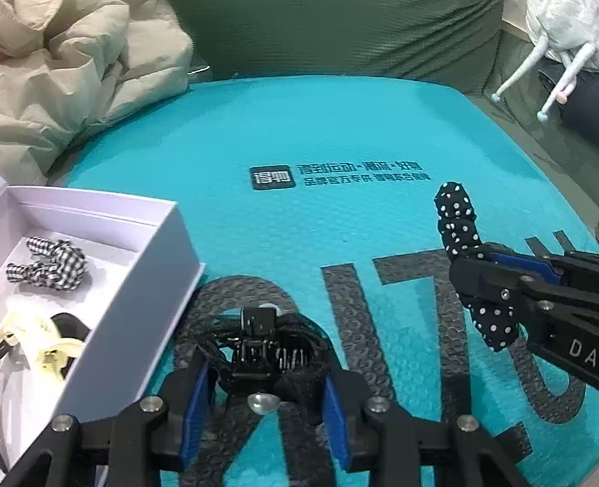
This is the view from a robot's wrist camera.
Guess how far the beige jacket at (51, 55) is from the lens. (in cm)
24.7
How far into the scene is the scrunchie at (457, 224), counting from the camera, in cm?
15.8
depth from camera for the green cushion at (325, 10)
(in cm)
44.2
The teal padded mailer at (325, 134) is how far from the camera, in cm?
34.4
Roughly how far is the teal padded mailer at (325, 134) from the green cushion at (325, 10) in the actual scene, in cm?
31.8
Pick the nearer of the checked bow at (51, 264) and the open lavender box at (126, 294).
open lavender box
